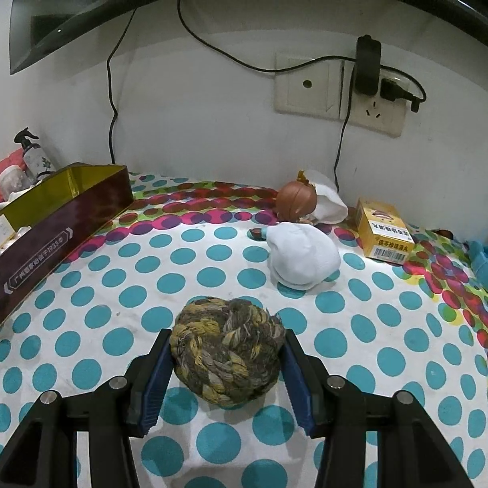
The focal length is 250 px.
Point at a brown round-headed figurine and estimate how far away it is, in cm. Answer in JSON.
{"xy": [297, 197], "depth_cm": 21.4}
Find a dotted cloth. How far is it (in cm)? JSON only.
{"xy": [382, 328], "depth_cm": 16.3}
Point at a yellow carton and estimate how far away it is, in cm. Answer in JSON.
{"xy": [386, 239], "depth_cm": 20.6}
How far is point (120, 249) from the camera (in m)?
0.244
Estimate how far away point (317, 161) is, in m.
0.297
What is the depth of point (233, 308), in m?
0.106
